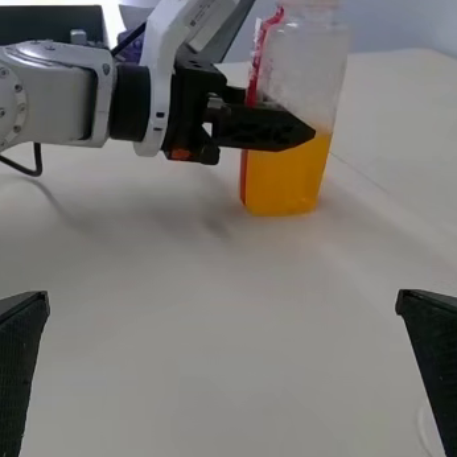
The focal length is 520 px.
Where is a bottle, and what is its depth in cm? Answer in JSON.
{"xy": [300, 53], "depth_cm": 31.9}
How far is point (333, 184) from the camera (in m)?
0.430
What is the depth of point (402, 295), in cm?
10.4
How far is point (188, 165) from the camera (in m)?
0.451
